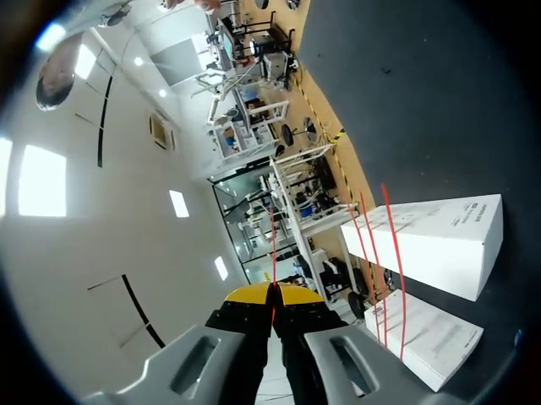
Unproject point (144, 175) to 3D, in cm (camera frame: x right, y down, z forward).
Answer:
(-213.0, -49.9, 230.1)

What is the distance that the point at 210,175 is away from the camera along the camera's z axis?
4736 millimetres

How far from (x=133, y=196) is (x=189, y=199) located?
2183 millimetres

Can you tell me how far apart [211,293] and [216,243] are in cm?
190.6

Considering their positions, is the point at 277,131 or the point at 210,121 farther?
the point at 277,131

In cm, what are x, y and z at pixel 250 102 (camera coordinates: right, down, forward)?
(-67.5, -289.0, 431.3)

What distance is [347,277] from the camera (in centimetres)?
273.6

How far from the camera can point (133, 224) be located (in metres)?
1.780

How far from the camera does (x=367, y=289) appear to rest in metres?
2.180

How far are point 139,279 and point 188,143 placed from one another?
4047mm

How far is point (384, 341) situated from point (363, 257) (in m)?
0.209

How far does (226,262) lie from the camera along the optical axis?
16.911ft

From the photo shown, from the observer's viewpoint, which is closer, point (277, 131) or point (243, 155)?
point (277, 131)

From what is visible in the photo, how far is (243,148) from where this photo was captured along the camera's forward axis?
421.8 cm

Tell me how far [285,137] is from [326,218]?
3.994 feet

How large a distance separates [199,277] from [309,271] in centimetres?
237.1

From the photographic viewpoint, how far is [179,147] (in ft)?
13.895

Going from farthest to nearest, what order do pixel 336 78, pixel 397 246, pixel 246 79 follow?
pixel 246 79 → pixel 336 78 → pixel 397 246

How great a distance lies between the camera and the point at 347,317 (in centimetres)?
255.0

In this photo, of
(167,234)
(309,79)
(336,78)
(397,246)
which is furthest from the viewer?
(167,234)

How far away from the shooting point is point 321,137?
2068mm

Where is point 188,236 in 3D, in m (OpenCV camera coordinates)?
(-1.796, 0.631, 3.383)

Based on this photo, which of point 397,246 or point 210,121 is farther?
point 210,121
